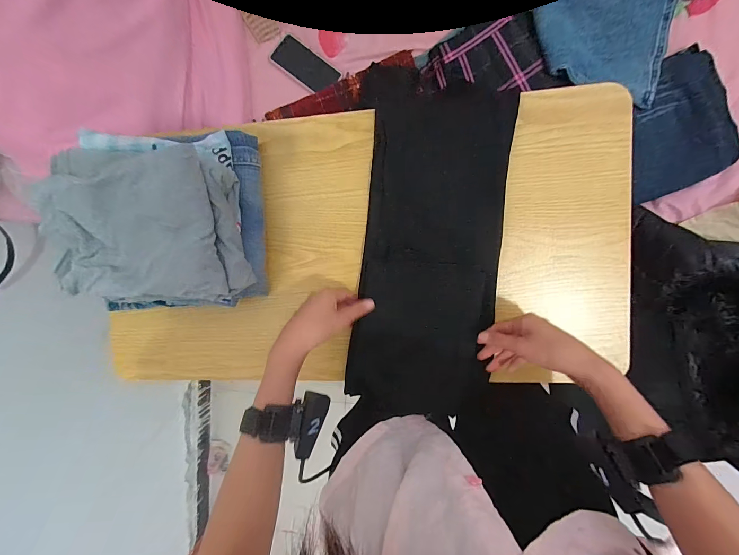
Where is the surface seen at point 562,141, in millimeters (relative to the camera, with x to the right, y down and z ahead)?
(257, -181, 447)

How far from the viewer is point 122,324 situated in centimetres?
54.1

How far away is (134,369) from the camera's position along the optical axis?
55.4 cm

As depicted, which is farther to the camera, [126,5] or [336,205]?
[126,5]

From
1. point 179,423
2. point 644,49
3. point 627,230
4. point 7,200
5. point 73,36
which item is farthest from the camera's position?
point 179,423

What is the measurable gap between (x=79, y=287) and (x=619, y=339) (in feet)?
2.392

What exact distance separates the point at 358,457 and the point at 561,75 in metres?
0.737

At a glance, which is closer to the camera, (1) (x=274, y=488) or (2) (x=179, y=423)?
(1) (x=274, y=488)

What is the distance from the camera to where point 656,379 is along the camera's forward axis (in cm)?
82.3

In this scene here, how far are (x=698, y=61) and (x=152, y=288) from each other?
104.2 centimetres

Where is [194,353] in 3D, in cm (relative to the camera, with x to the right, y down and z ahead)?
(-28.1, 12.2, 54.0)

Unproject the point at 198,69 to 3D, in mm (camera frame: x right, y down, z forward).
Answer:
(-343, -416, 670)

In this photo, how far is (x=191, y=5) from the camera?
69.2 cm

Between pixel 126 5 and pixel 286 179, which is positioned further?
pixel 126 5

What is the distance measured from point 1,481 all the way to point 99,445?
0.205m

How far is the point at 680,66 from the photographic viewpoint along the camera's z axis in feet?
2.172

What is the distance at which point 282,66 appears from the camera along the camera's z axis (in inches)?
31.00

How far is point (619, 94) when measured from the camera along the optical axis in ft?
1.415

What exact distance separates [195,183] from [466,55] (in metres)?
0.574

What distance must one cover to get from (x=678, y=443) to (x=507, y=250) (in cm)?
78.6

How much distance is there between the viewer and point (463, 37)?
65.9 centimetres

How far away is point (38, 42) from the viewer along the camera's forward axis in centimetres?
47.5

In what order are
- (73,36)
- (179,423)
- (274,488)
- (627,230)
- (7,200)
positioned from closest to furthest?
(274,488) → (627,230) → (73,36) → (7,200) → (179,423)
